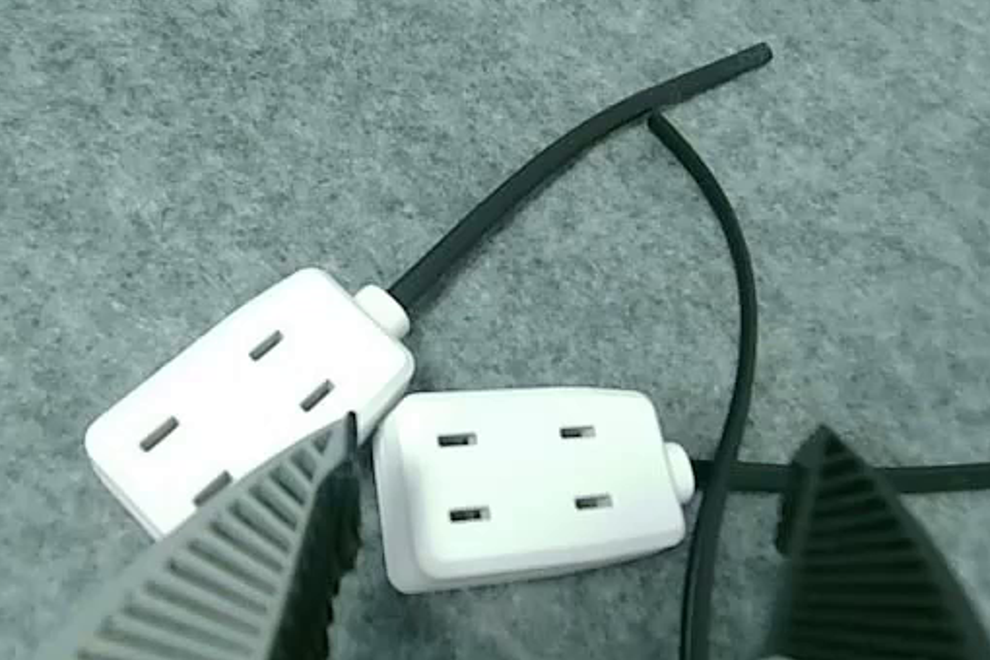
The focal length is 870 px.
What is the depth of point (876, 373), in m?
0.189
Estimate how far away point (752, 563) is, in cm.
16.6
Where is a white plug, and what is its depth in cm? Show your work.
Pixel: (503, 484)
Endpoints: (524, 390), (545, 575)
Size in pixels = sqrt((545 - 524)^2 + (575 - 390)^2) = 186 px
Physical size ≈ 3.0 cm
Depth = focal length * physical size / size in pixels = 870 * 3.0 / 186 = 14.0 cm
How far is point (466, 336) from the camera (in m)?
0.175
